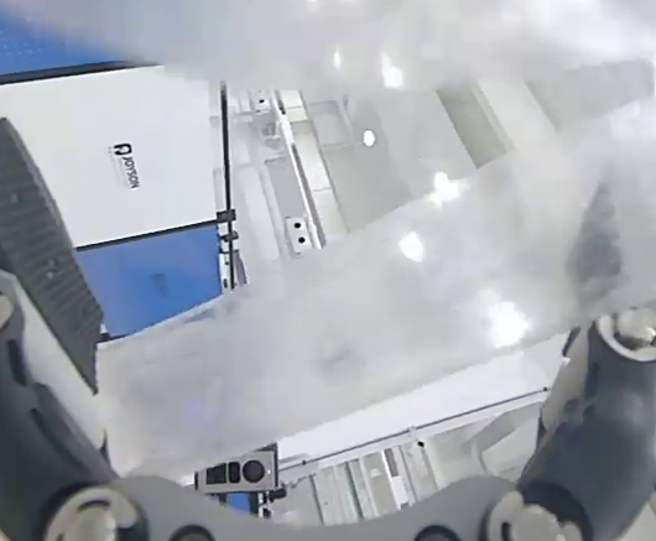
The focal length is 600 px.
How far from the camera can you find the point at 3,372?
75mm

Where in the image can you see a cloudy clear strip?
[503,280]

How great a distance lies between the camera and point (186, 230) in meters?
3.578

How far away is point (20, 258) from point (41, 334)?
0.042 ft

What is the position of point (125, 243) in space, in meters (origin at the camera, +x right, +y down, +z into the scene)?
(-1.200, -0.157, 3.530)

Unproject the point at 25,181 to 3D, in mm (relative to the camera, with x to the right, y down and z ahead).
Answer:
(-51, -15, 97)

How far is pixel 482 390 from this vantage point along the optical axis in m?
5.954

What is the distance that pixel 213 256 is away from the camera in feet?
12.595

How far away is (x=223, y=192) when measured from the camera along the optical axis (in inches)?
133.16

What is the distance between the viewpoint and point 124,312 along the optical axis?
4.135 meters

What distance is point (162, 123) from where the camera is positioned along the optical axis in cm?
278.5

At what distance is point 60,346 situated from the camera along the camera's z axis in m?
0.089
